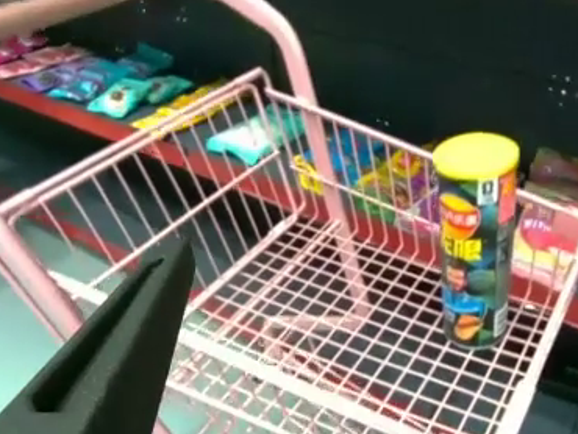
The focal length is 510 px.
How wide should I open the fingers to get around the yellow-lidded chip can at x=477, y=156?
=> I'd estimate 6.1 cm.
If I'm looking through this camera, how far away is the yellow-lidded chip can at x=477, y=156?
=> Maybe 41.8 cm.
